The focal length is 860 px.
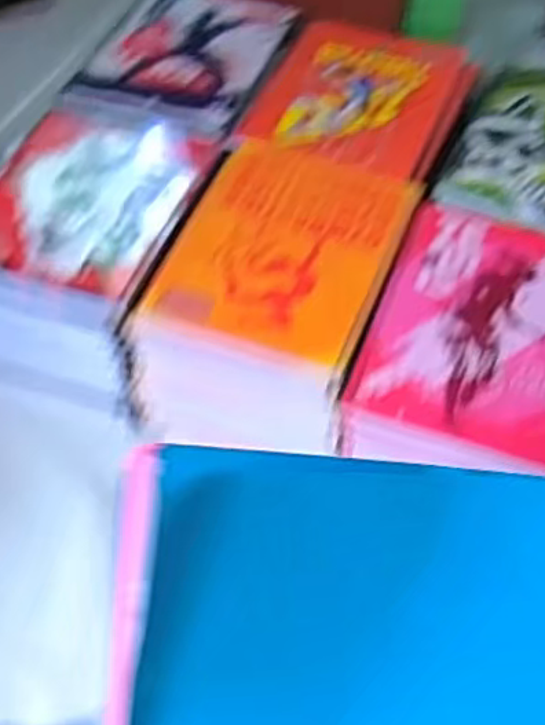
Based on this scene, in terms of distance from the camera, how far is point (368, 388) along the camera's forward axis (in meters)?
0.555

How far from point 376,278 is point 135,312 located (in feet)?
0.558

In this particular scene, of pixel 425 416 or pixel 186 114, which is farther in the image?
pixel 186 114

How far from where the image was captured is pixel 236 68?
30.33 inches

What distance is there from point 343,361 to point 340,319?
3.5cm

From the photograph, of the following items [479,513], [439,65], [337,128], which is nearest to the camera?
[479,513]

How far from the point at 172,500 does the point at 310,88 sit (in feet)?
1.882

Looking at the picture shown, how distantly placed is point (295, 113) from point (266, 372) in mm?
260

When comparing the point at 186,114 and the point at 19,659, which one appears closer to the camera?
the point at 19,659

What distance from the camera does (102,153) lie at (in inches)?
27.55

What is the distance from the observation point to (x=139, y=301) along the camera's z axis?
1.972 feet

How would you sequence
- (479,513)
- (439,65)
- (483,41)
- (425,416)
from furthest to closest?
(483,41)
(439,65)
(425,416)
(479,513)

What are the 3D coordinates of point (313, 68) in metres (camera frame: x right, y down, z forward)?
(0.035, -0.255, 0.778)

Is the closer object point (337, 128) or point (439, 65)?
point (337, 128)

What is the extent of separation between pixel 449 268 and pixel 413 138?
0.149m

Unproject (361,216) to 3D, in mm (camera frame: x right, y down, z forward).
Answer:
(66, -107, 654)

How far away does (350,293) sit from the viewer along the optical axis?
606 millimetres

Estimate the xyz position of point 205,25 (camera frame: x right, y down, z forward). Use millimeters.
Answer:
(-62, -307, 816)

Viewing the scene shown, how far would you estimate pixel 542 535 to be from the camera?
31.5cm

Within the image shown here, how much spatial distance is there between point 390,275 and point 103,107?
0.295 metres

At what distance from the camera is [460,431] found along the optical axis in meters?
0.538

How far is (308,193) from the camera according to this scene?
2.180 ft

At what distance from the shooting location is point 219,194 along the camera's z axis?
2.169 feet
